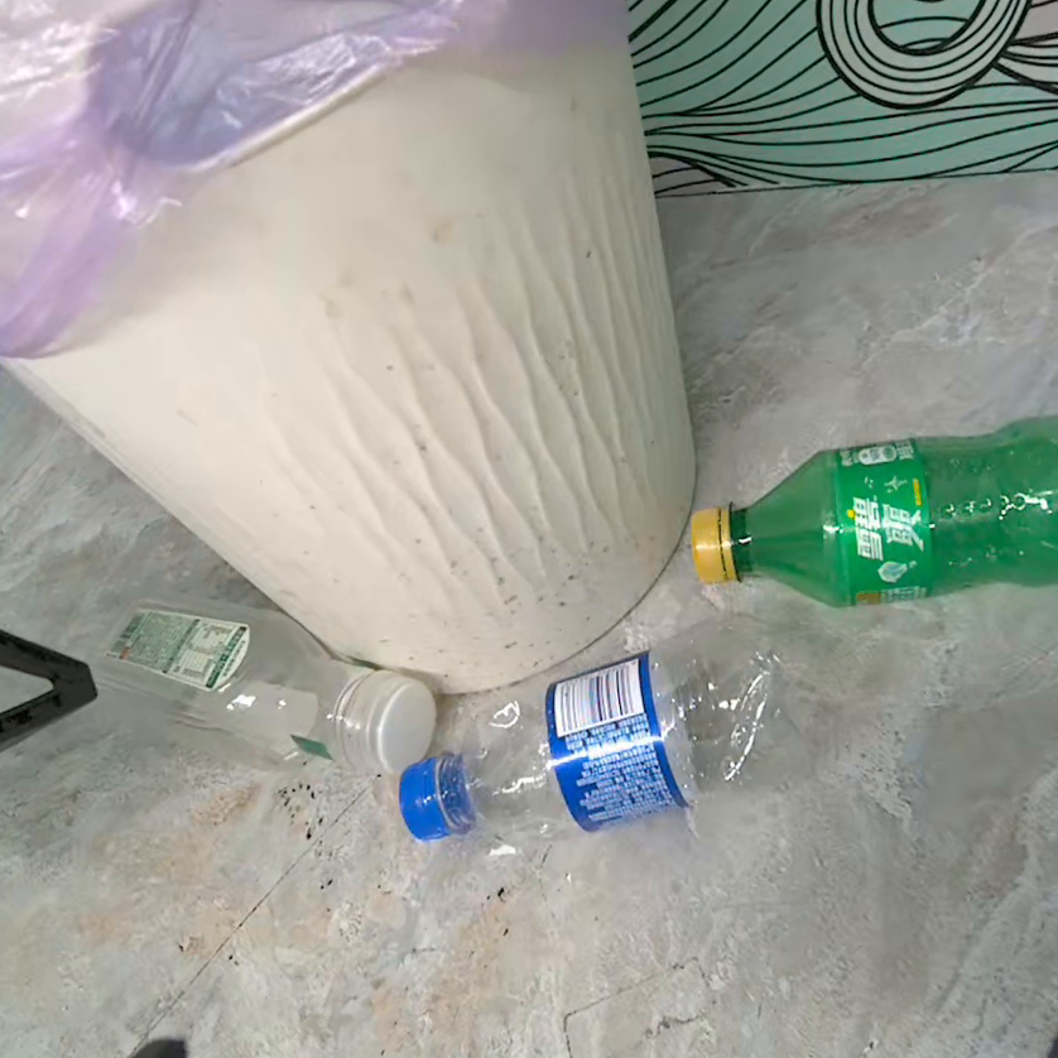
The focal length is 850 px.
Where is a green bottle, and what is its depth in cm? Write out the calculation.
Location: (904, 519)
Edge pixels: (894, 442), (919, 597)
Size in the image = √((919 − 894)² + (597 − 442)²) = 157 px
Physical size ≈ 5.7 cm
Depth = focal length × physical size ÷ size in the image = 850 × 5.7 ÷ 157 = 30.9 cm
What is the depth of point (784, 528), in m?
0.34
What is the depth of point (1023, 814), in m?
0.31
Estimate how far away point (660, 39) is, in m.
0.53
